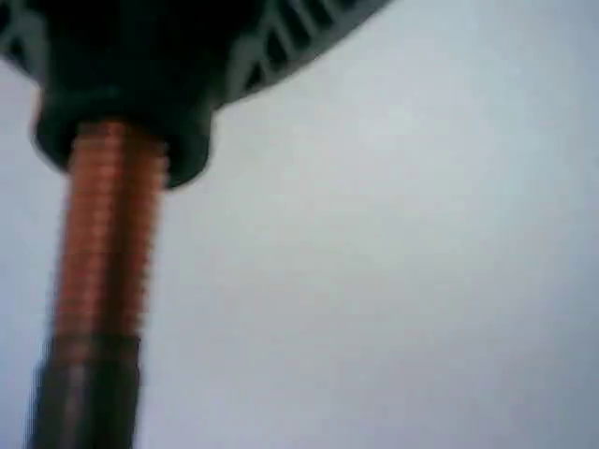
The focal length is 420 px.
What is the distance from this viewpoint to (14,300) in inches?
8.97

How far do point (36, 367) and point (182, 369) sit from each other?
71mm

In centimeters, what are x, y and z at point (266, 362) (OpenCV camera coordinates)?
(-2.2, 7.0, 21.5)

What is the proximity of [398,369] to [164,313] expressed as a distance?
12.6cm

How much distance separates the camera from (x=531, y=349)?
222mm

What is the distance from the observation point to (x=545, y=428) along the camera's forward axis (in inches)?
7.90

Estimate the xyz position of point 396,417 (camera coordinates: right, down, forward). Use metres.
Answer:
(0.041, 0.092, 0.201)

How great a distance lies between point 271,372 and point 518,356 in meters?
0.128

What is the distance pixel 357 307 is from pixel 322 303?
0.065ft

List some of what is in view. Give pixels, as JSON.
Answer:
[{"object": "dark sleeve", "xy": [117, 112]}]

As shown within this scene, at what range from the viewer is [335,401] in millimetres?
205

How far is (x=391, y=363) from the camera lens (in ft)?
0.710

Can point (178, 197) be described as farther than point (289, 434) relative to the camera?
Yes

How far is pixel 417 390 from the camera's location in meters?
0.209

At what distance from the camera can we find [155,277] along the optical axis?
23.9cm

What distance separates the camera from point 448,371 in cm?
21.5
